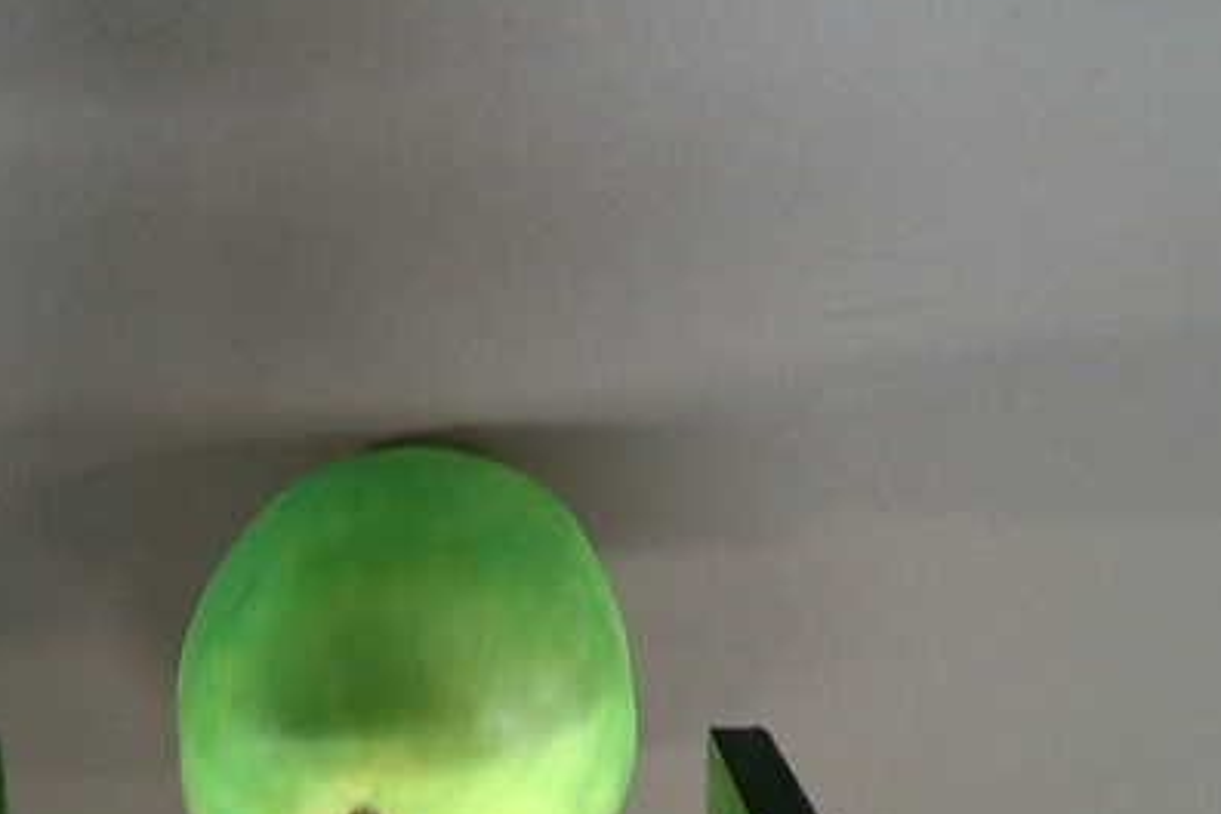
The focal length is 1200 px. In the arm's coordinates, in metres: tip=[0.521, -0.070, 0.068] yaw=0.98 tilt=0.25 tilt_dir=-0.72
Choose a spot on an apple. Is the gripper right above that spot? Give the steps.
Apple: pixel (405, 692)
Going straight down, the gripper lands at: (368, 653)
Gap right in the picture ≈ 0.006 m
Gap up in the picture ≈ -0.005 m
Picture right, in the arm's axes = (cos(yaw), sin(yaw)) = (cos(0.98), sin(0.98)) = (0.557, 0.830)
Picture up, in the arm's axes = (-sin(yaw), cos(yaw)) = (-0.830, 0.557)
Move = gap right · picture right + gap up · picture up = 0.006 · (0.557, 0.830) + (-0.005) · (-0.830, 0.557) = (0.007, 0.002) m
Goal = tip + move = (0.521, -0.070) + (0.007, 0.002) = (0.528, -0.068) m
Distance to move = √(0.007² + 0.002²) = 0.007 m
Lined up (within 0.02 m)? 0.007 < 0.02, so yes
